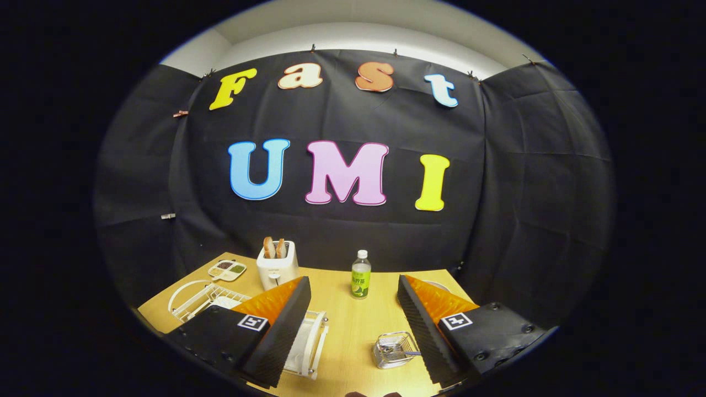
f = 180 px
The small divided dish @ (x=226, y=270) vs point (x=280, y=283): how much deeper into the scene is the first, in centimeters?
=> The depth of the small divided dish @ (x=226, y=270) exceeds that of point (x=280, y=283) by 9.5 centimeters.
Where along the depth axis is the green-labelled bottle @ (x=360, y=274), counting from the camera, in centimeters?
=> From the lens, the green-labelled bottle @ (x=360, y=274) is about 50.9 centimeters away.
Need depth of the white toaster @ (x=277, y=268) from the camera. I need it in centimeters.
=> The depth of the white toaster @ (x=277, y=268) is 47.0 centimeters.
ok so the wooden table @ (x=347, y=331) and point (x=393, y=187), which one is further away from the camera in this shot
=> Of the wooden table @ (x=347, y=331) and point (x=393, y=187), the one farther from the camera is point (x=393, y=187).
In the actual world, the small divided dish @ (x=226, y=270) is how far from the wooden table @ (x=347, y=331), in centimeters?
=> The wooden table @ (x=347, y=331) lies at a distance from the small divided dish @ (x=226, y=270) of about 56.3 centimeters.
